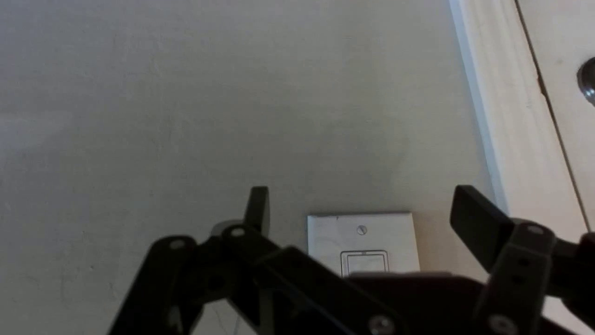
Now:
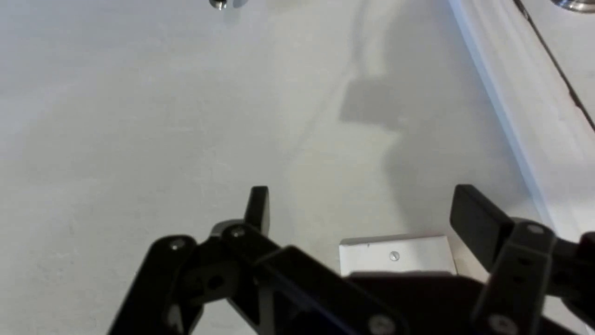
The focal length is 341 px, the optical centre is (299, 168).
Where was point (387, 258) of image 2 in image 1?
[355, 232]
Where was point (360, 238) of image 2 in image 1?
[330, 211]
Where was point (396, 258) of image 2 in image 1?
[363, 233]
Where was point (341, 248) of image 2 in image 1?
[310, 219]
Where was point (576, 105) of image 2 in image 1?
[542, 92]
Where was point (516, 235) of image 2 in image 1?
on the gripper
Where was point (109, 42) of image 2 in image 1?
out of view
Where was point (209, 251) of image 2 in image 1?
on the gripper
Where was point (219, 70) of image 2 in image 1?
[179, 2]
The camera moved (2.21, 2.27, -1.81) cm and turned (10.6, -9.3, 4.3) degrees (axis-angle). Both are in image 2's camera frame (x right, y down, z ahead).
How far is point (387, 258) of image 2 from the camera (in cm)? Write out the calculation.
Same point in image 1: (355, 232)
Lens distortion: small
With the camera's turn undone = (355, 232) rotated by (-10.6, 9.3, -4.3) degrees = (427, 298)
Parallax in x = 427 − 387 = 40 px
Pixels from centre = 427 − 299 = 128 px
Depth = (focal length × move right − pixels from centre × move ahead) ÷ parallax = (341 × 2.21 − 128 × (-1.81)) ÷ 40 = (753.61 − (-231.68)) ÷ 40 = 985.29 ÷ 40 = 24.6 cm
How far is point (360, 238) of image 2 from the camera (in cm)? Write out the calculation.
Same point in image 1: (330, 211)
Lens distortion: small
With the camera's turn undone = (330, 211) rotated by (-10.6, 9.3, -4.3) degrees = (396, 275)
Parallax in y = 275 − 238 = 37 px
Pixels from centre = 275 − 168 = 107 px
Depth = (focal length × move down − pixels from centre × move ahead) ÷ parallax = (341 × 2.27 − 107 × (-1.81)) ÷ 37 = (774.07 − (-193.67)) ÷ 37 = 967.74 ÷ 37 = 26.2 cm
